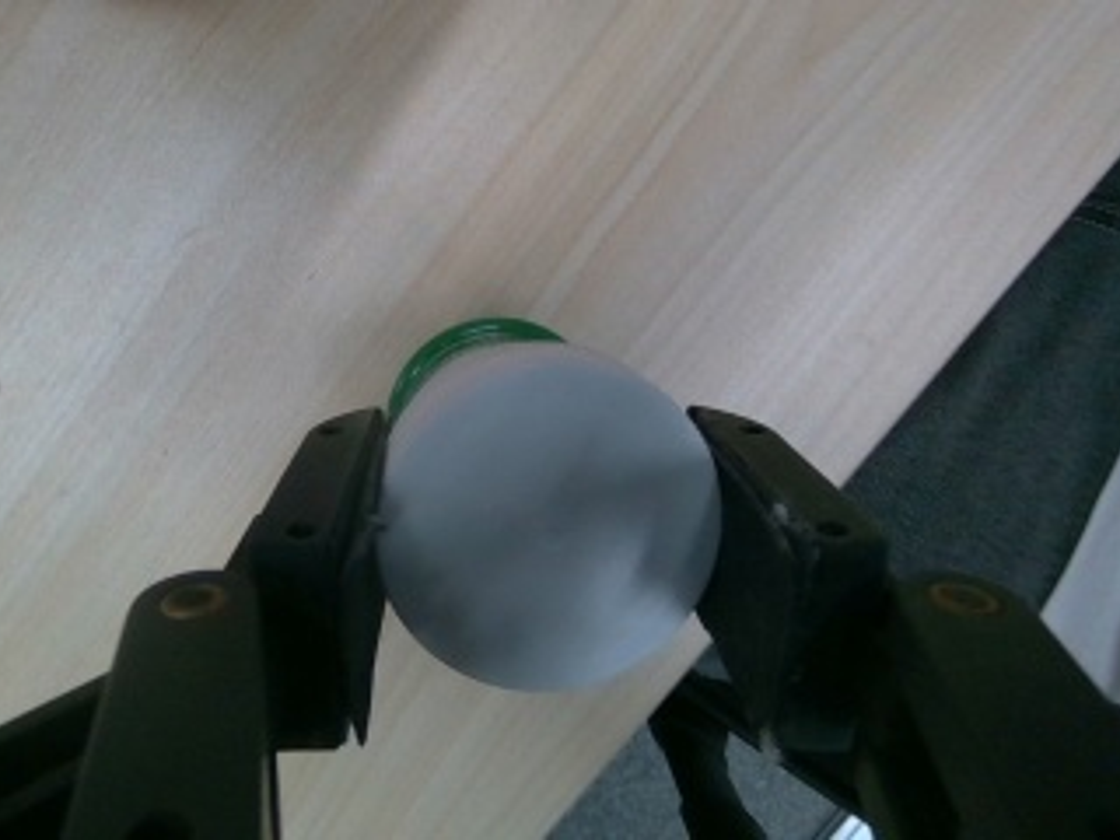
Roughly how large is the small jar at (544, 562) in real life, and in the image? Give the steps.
Actual size ≈ 3.9 cm
Edge pixels: (532, 691), (567, 343)
Apparent size = √((567 − 532)² + (691 − 343)²) = 350 px
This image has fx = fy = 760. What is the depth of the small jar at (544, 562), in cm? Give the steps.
Depth = focal length × actual size ÷ apparent size = 760 × 3.9 ÷ 350 = 8.5 cm
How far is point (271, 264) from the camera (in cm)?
15.2
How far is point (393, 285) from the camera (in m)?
0.16
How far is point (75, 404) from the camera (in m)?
0.15
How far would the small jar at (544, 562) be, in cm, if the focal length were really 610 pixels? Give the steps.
Depth = focal length × actual size ÷ apparent size = 610 × 3.9 ÷ 350 = 6.8 cm
